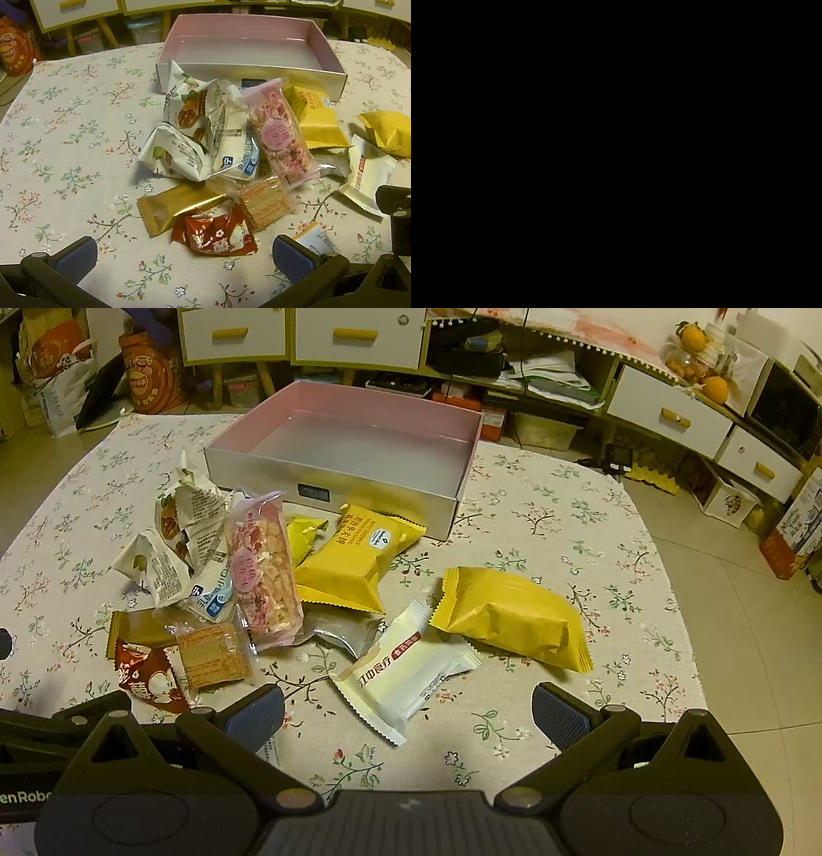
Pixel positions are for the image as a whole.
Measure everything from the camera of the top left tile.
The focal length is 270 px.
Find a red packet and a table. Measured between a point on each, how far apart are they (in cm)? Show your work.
Red packet: pixel (216, 236), depth ≈ 20.1 cm
Table: pixel (59, 126), depth ≈ 35.4 cm
Offset in the image plane ≈ 23.5 cm
Depth offset = 35.4 - 20.1 = 15.3 cm
Straight-line distance = √(offset in the image plane² + depth offset²) = √(23.5² + 15.3²) = 28.0 cm
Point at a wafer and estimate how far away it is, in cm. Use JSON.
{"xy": [265, 202], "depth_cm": 21.7}
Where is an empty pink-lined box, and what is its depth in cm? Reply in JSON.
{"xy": [326, 43], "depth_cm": 34.7}
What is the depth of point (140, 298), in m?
0.206
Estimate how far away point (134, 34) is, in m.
1.076
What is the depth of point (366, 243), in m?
0.205
